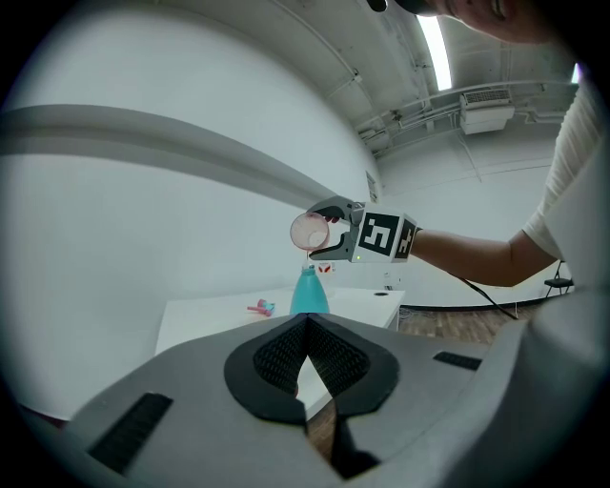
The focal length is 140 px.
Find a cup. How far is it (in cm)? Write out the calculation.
Pixel: (309, 232)
Endpoints: (290, 232), (329, 232)
Apparent size = 329 − 290 = 39 px
Real size ≈ 7.7 cm
Distance = focal length × real size / apparent size = 140 × 7.7 / 39 = 27.6 cm
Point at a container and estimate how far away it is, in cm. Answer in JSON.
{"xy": [307, 292], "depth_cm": 23.5}
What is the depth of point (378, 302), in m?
0.457
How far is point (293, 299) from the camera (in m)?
0.244
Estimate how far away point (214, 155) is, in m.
0.617
